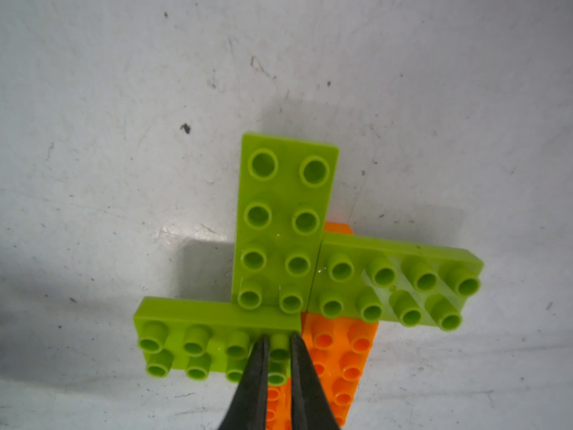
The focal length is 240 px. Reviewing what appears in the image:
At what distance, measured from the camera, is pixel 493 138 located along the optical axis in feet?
0.326

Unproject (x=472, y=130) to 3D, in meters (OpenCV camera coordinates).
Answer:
(0.075, -0.031, 0.098)

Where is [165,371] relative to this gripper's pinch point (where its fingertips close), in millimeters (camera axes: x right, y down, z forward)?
(-48, 8, 2)

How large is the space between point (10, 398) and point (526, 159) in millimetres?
297

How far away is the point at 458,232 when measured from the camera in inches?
4.45

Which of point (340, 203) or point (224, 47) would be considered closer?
point (224, 47)

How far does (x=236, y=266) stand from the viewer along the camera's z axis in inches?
3.54

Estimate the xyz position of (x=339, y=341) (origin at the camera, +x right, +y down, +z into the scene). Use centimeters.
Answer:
(2.3, 5.1, 10.5)

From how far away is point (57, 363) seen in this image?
133 millimetres

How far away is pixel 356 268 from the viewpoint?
9.1 centimetres

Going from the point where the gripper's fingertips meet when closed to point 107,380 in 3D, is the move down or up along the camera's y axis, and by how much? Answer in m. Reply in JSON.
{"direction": "down", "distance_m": 0.040}

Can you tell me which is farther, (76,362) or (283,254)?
(76,362)

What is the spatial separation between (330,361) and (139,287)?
97 millimetres

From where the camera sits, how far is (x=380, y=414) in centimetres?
15.5

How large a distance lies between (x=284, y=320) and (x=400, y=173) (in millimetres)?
74

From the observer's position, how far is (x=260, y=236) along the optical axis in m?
0.085

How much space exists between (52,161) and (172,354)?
8.8 cm

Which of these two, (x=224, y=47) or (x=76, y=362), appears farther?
(x=76, y=362)

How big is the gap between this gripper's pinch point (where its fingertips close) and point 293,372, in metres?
0.021

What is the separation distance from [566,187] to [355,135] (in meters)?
0.097

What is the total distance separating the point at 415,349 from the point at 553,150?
108 millimetres

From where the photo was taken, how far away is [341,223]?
0.110 metres

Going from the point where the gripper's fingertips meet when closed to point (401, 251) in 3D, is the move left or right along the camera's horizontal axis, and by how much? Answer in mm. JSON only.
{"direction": "right", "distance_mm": 44}

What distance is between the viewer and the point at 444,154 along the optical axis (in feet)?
0.331

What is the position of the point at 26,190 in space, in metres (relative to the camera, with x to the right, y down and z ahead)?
(-0.110, -0.010, 0.099)
